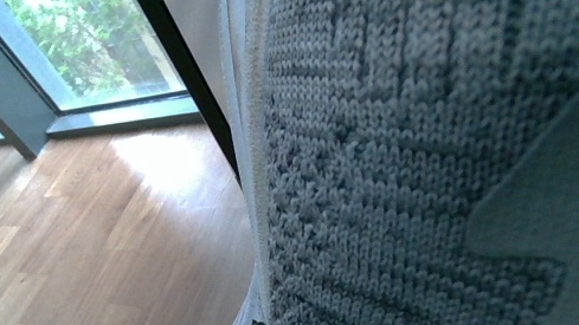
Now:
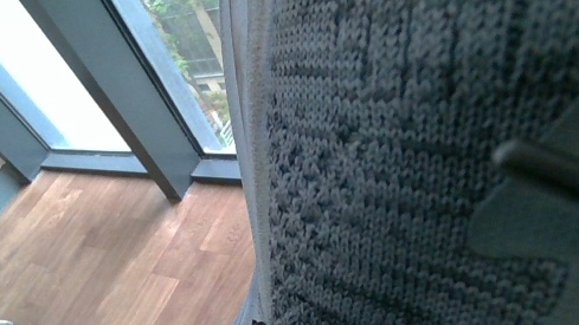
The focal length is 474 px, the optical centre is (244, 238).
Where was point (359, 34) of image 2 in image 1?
moved
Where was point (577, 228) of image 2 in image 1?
on the gripper
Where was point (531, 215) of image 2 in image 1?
on the gripper
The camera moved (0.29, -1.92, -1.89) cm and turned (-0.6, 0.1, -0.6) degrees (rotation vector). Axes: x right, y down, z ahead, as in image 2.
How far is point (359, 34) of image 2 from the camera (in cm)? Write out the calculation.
In image 1: it moved, so can't triangulate
Estimated depth: about 6.4 cm
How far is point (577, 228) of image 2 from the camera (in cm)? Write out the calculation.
In image 1: it moves with the camera, so can't triangulate
Estimated depth: about 5.3 cm
